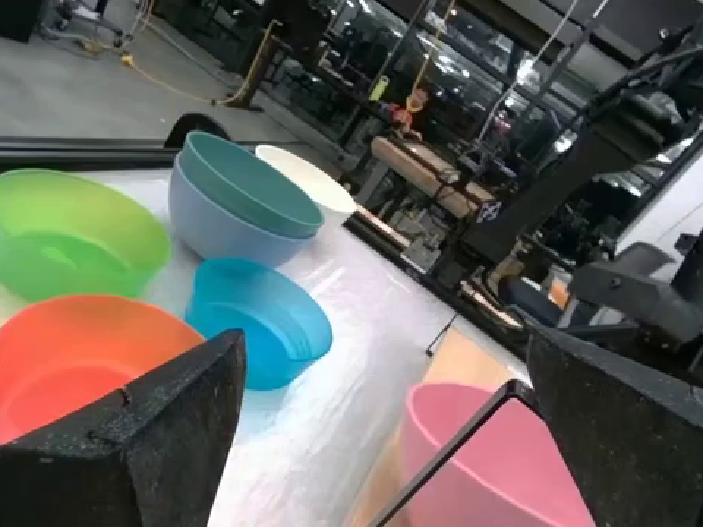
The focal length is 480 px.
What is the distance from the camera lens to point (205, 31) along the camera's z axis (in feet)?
13.085

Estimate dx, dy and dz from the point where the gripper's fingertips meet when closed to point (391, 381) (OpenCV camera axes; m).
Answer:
(0.030, 0.092, 0.342)

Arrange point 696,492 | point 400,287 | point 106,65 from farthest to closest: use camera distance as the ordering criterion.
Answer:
point 106,65 > point 400,287 > point 696,492

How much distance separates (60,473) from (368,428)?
1.147 feet

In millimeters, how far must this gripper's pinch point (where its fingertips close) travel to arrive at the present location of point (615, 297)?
184

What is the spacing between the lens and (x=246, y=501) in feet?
0.868

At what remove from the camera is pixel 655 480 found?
70 mm

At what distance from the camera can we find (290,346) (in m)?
0.391

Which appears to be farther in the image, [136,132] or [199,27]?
[199,27]

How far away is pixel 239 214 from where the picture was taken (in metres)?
0.386

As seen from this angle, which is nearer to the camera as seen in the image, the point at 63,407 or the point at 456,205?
the point at 63,407

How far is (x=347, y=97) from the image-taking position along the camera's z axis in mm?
3598

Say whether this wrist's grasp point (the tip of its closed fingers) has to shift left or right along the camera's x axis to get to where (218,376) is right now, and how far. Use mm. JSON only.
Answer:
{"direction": "left", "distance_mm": 33}

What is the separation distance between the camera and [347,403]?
0.388 metres

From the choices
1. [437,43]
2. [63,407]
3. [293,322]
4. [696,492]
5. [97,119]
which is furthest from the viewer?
[437,43]

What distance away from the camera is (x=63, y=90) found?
2.268 m

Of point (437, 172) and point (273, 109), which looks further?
point (273, 109)

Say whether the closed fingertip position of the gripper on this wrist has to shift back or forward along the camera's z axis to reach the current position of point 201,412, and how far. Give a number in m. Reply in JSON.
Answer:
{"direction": "back", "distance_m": 0.030}

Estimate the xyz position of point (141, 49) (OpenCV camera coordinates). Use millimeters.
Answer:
(-1560, -1593, 3493)

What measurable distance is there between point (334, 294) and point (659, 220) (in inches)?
130.00

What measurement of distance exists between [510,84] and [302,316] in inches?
138.63

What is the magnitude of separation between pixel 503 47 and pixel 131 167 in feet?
11.511

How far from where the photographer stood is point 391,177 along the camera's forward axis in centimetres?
226.6

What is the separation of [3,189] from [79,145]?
0.155 metres

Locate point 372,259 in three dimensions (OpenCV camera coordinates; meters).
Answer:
(0.031, -0.005, 0.695)

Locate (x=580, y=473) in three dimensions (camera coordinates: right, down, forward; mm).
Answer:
(42, 39, 87)

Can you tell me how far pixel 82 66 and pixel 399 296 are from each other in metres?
2.803
